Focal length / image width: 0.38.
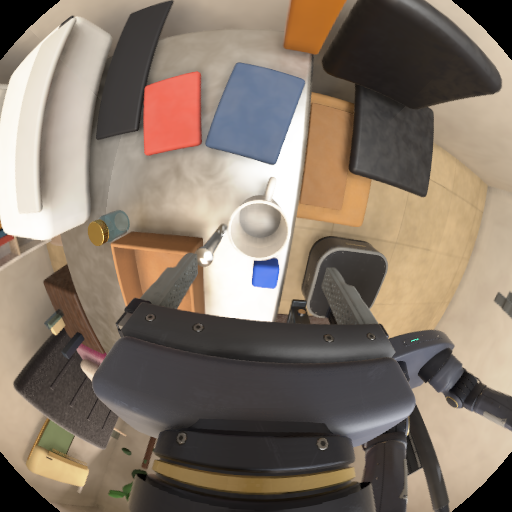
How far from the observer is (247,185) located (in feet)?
1.106

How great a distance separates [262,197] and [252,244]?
8.4cm

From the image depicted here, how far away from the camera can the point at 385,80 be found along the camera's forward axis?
0.312 metres

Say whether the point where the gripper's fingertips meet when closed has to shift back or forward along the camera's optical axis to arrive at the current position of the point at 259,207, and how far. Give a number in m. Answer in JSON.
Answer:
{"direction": "forward", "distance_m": 0.184}

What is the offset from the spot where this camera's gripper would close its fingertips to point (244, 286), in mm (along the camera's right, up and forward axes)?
(-30, -54, 260)

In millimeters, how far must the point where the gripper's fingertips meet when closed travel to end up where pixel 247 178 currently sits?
229

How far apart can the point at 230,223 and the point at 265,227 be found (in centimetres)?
10.8

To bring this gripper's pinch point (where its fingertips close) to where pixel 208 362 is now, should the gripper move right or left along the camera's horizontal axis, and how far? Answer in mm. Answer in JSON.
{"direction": "left", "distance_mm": 19}

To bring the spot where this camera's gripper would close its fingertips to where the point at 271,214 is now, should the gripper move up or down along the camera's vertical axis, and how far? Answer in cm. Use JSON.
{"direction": "up", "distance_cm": 8.9}

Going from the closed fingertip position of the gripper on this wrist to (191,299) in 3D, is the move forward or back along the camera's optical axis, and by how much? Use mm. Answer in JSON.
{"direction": "forward", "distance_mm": 183}

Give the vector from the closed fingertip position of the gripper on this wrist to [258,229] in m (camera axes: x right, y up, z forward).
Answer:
(0.000, 0.063, 0.201)

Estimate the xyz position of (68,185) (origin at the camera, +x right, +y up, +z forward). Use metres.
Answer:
(-0.384, 0.144, 0.245)

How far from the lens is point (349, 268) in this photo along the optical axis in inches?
38.71

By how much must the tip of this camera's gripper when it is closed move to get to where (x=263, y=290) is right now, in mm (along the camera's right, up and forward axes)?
(12, -64, 263)

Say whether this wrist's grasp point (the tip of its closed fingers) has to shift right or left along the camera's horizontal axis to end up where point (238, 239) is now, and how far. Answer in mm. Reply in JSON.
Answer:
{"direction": "left", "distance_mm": 33}

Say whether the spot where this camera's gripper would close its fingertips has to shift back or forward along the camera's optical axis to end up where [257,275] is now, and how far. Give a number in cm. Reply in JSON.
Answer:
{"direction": "forward", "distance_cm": 19.1}

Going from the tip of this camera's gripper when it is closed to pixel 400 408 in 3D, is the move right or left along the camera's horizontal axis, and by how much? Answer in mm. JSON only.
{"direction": "right", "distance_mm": 41}

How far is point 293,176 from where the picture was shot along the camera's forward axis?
12.89 inches

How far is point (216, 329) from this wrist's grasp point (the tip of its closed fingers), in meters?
0.098

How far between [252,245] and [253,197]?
0.081 meters
